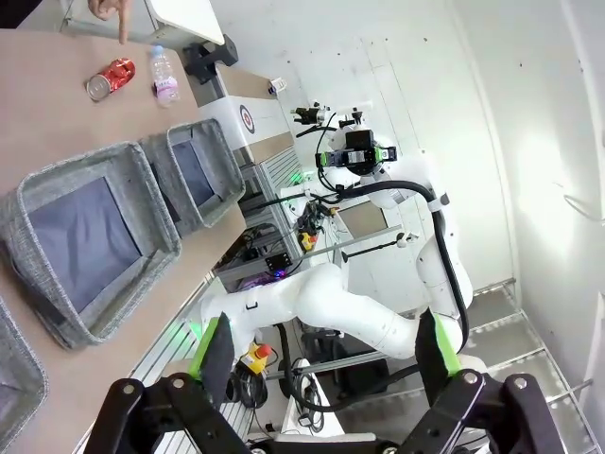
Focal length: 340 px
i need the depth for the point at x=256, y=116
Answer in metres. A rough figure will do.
2.04 m
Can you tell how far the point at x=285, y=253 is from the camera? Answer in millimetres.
2079 mm
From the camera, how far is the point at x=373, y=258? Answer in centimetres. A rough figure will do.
383 cm
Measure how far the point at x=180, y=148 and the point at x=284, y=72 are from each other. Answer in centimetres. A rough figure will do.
288 cm
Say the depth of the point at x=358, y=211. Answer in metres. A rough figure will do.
2.78 m
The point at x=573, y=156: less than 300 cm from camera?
yes
